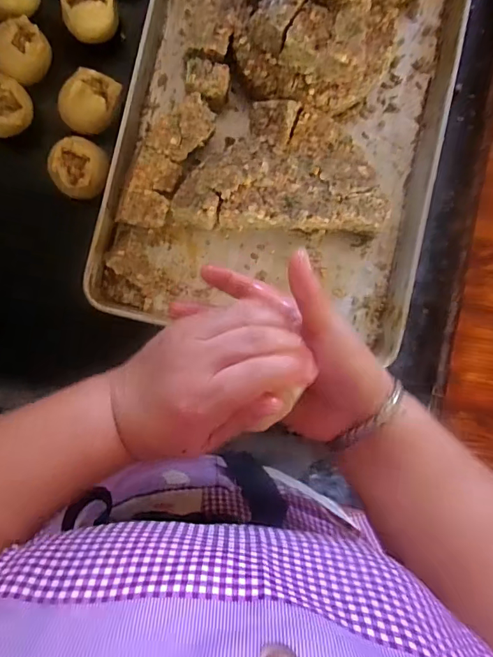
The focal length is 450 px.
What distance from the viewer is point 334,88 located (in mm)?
555

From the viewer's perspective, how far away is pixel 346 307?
0.606 meters

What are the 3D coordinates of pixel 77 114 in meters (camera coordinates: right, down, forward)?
(-0.216, -0.273, 0.535)

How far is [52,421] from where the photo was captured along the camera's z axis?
0.283 metres

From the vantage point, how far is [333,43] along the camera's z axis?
50.1 cm

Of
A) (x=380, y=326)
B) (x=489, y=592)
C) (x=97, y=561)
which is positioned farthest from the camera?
(x=380, y=326)

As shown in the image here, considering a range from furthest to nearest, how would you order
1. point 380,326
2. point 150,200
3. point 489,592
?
1. point 380,326
2. point 150,200
3. point 489,592

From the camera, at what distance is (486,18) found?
0.638 meters

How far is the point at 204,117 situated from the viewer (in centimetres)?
54.7

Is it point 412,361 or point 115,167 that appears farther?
point 412,361

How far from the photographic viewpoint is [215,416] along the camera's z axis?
0.866 feet

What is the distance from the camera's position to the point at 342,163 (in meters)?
0.554

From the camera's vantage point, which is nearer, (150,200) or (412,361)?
(150,200)

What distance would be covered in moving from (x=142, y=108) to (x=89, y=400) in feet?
1.473

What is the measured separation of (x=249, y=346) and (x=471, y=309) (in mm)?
425

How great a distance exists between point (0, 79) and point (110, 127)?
146 mm

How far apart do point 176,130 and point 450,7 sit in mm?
415

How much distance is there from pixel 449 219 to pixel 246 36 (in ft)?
1.209

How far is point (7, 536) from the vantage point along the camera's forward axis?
266 mm

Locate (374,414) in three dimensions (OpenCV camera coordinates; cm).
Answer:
(8.2, 5.4, 30.2)

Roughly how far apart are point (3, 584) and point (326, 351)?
0.218 metres

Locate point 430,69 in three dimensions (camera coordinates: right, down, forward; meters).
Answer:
(0.251, -0.358, 0.608)
